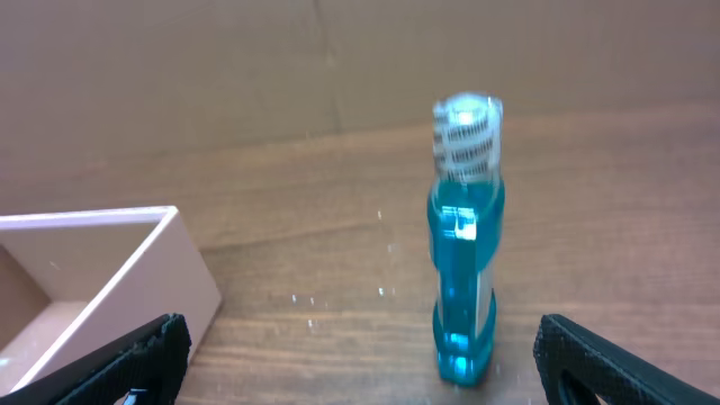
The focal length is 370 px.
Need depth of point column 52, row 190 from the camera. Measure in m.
0.594 m
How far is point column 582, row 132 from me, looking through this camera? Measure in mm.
495 mm
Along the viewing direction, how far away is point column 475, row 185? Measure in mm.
170 mm
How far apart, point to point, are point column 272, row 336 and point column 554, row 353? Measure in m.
0.244 m
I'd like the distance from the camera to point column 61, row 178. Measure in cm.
63.5 cm
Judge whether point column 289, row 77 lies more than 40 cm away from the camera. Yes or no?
yes
